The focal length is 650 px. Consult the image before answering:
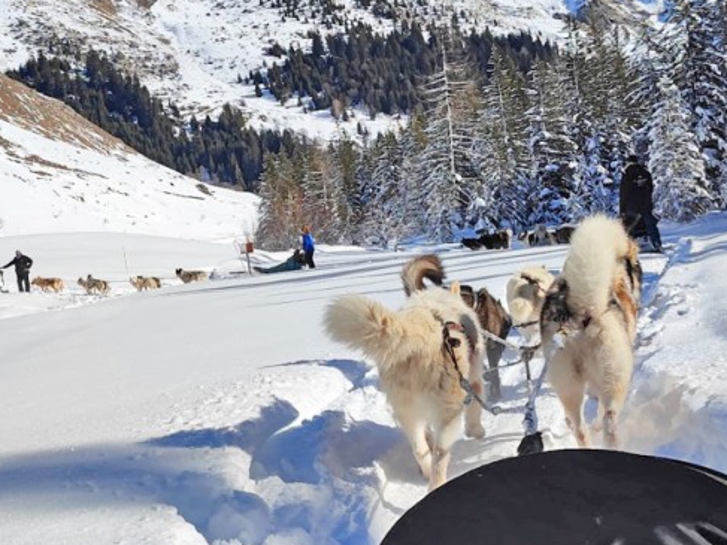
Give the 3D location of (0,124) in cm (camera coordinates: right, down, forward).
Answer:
(-4022, -1639, 7163)

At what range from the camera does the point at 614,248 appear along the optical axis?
3.55m

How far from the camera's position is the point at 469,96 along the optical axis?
4254 cm

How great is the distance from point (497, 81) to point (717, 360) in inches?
1618

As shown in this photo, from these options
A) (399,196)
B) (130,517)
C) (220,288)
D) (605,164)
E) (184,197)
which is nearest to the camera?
(130,517)

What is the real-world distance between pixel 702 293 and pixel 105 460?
637cm

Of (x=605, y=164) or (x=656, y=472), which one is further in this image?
(x=605, y=164)

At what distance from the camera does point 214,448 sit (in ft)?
13.1

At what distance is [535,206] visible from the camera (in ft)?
126

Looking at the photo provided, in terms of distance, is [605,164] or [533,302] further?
[605,164]

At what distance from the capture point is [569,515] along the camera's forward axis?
4.63 feet

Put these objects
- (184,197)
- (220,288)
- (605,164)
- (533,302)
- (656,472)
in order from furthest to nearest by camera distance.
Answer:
(184,197)
(605,164)
(220,288)
(533,302)
(656,472)

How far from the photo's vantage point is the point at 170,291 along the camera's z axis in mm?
18966

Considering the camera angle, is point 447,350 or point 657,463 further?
point 447,350

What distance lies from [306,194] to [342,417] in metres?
60.7

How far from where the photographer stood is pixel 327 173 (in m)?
64.2

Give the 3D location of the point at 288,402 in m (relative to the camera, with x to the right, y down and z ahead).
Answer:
(-0.57, 1.00, 5.02)

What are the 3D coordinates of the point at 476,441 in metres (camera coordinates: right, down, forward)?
(0.75, 1.11, 4.31)

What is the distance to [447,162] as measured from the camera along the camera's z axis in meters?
37.9

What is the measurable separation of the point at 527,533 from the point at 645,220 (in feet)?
42.4

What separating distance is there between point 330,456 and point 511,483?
2709 millimetres

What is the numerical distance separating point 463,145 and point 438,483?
120 ft

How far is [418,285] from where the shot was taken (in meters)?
4.96
